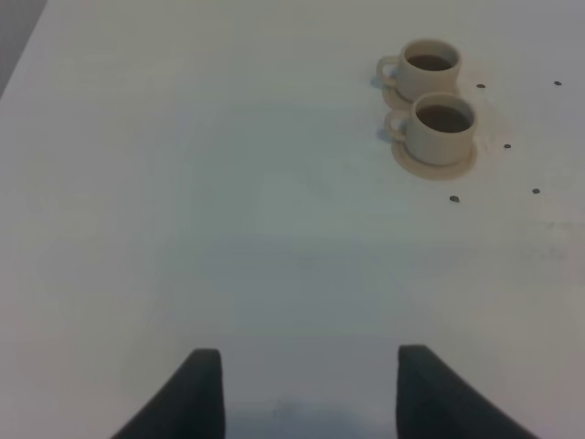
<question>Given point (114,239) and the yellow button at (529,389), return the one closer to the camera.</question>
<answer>yellow button not found</answer>
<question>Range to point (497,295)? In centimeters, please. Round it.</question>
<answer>34 cm</answer>
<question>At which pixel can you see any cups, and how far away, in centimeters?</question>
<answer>(429,66), 43 cm</answer>
